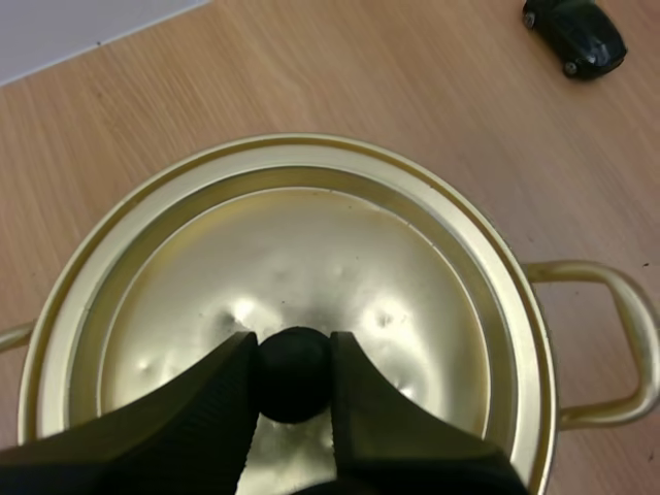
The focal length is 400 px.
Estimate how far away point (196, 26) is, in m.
0.255
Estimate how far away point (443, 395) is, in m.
0.136
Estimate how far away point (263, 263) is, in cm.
14.7
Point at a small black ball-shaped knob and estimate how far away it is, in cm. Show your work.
Location: (294, 378)
Edge pixels: (291, 328), (291, 423)
Size in pixels = 423 - 328 = 95 px
True size ≈ 2.7 cm
Depth = focal length · true size / size in pixels = 400 · 2.7 / 95 = 11.4 cm
